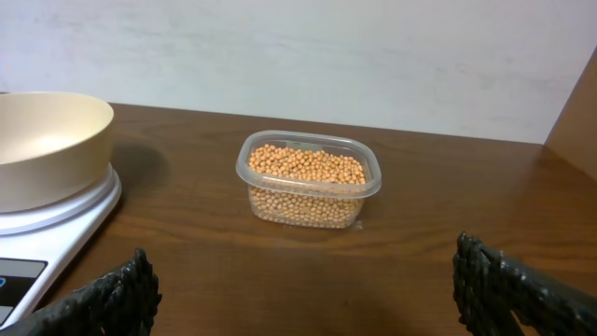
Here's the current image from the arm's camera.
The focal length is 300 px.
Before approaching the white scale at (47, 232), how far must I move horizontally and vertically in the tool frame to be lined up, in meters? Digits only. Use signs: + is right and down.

(-0.229, 0.099)

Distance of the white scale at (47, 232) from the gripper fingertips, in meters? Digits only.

0.292

